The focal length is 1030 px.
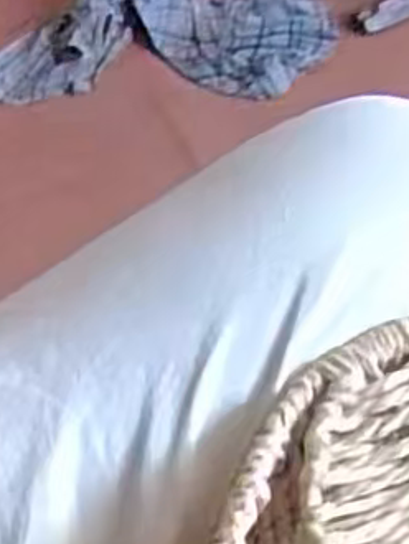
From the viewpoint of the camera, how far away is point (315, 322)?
31.6cm

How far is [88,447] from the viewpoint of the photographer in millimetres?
305

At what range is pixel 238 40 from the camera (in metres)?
1.136

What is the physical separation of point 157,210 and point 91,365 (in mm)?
65

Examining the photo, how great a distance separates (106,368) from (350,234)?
0.088 meters

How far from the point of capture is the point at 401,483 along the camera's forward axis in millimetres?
290

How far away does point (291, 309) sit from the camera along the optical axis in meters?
0.316

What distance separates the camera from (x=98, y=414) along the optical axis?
0.307 metres

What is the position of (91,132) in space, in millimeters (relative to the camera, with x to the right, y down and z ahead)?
(-118, -145, 1060)

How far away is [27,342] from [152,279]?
0.044m

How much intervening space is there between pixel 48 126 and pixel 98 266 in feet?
2.478

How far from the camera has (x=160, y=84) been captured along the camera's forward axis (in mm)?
1073

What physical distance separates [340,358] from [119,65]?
2.730 ft

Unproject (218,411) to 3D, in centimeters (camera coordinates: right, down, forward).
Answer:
(0.4, 4.0, 30.7)

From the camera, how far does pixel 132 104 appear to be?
1.068 metres

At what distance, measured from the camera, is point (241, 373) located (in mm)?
310

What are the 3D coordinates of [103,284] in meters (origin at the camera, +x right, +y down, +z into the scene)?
(-0.033, 0.004, 0.337)

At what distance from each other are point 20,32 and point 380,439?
0.932m
